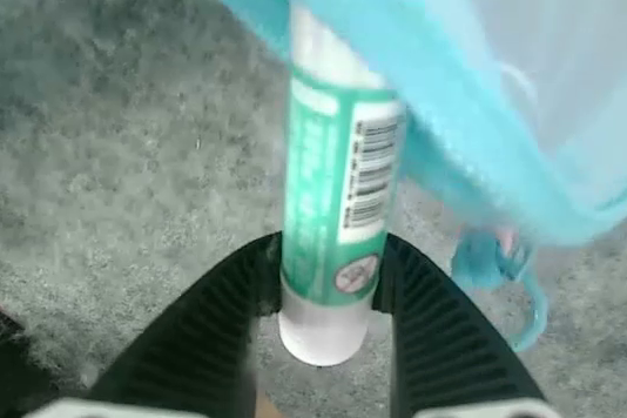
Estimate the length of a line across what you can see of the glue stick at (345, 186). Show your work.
Real size ≈ 1.9 cm
Edge pixels: (286, 184), (395, 188)
Size in pixels = √((395 − 286)² + (188 − 184)²) = 109 px
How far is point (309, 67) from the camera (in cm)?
7.1
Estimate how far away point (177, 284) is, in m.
0.208
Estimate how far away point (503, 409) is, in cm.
7.5
